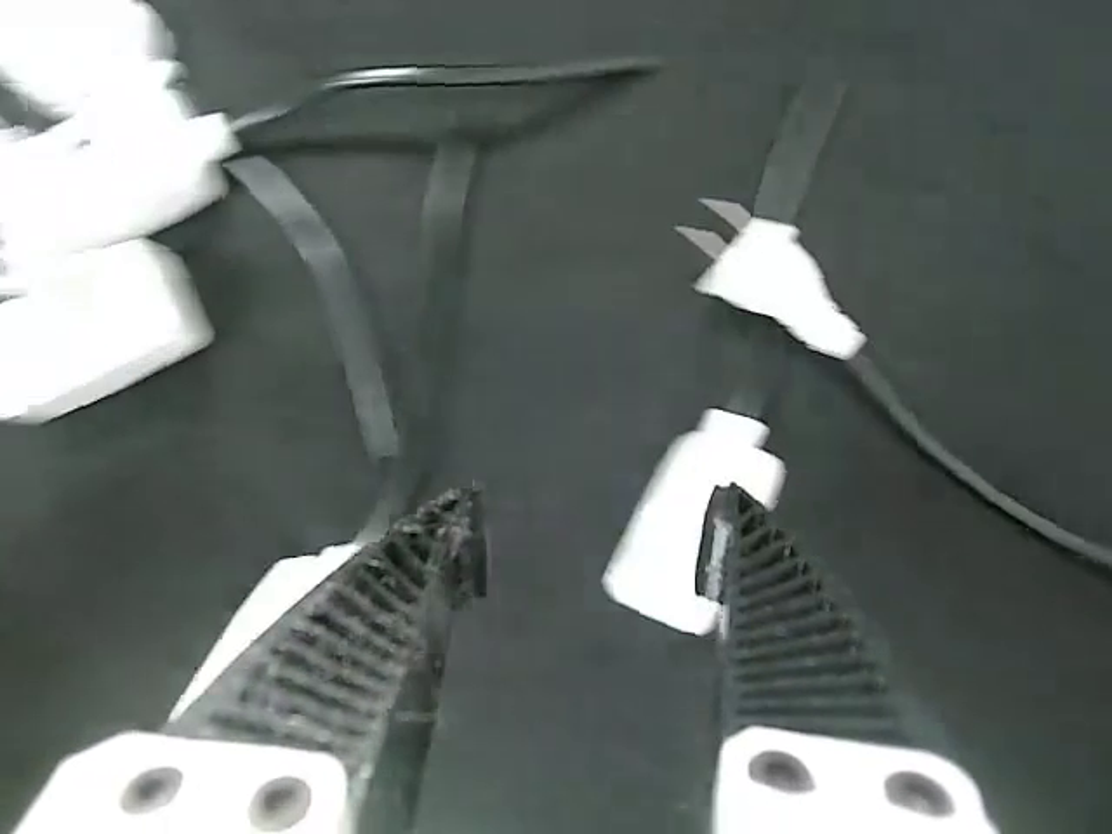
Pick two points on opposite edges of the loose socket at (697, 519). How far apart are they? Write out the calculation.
True span ≈ 6.0 cm
Edges: (649, 617), (749, 418)
Span in pixels = √((749 − 649)² + (617 − 418)²) = 223 px
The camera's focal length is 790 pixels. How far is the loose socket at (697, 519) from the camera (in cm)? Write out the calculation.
Distance from the camera = focal length × true span ÷ span in pixels = 790 × 6.0 ÷ 223 = 21.3 cm
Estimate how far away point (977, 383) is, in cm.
22.4
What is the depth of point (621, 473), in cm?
22.2
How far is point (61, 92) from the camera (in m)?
0.211
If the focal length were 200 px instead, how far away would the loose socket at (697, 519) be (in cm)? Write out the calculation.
Distance from the camera = focal length × true span ÷ span in pixels = 200 × 6.0 ÷ 223 = 5.4 cm
